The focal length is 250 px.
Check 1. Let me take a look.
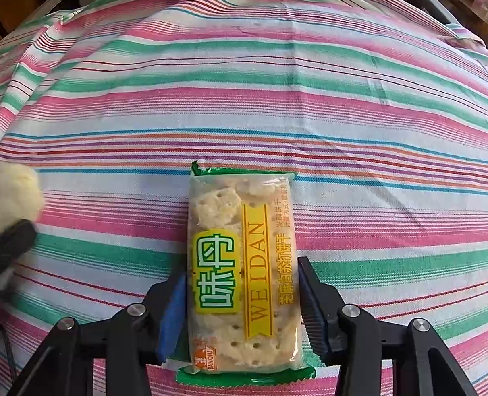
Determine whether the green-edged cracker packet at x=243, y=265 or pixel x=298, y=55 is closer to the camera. green-edged cracker packet at x=243, y=265
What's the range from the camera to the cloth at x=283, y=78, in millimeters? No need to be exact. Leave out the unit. 168
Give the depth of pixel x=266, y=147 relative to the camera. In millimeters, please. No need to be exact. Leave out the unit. 146
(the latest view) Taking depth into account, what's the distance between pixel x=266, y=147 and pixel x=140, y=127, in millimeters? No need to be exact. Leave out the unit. 86
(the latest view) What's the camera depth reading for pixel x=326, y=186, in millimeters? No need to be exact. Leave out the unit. 137
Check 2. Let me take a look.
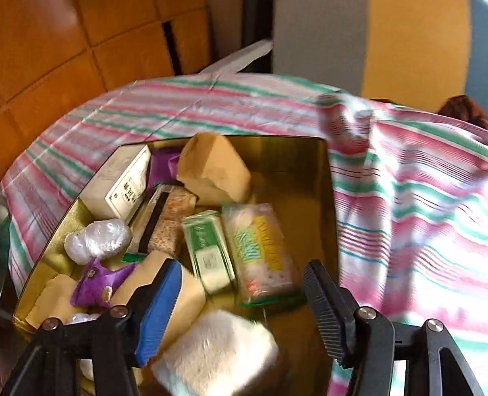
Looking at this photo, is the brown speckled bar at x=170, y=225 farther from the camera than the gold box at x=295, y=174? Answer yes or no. No.
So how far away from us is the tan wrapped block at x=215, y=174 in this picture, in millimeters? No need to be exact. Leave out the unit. 223
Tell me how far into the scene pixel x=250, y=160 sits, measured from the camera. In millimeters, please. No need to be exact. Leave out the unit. 288
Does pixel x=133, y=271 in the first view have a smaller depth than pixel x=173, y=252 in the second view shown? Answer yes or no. Yes.
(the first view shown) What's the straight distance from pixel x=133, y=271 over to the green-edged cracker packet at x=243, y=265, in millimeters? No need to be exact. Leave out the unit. 61
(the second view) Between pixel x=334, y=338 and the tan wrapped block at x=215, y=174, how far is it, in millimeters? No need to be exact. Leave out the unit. 176
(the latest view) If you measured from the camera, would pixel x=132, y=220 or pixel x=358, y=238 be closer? pixel x=358, y=238
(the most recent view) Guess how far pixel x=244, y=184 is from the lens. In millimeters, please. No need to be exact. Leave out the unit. 263
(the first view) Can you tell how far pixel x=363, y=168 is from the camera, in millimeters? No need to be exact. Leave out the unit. 141
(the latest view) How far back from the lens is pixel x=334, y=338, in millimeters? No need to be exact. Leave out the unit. 71
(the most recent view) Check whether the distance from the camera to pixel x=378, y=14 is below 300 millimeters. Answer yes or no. No.
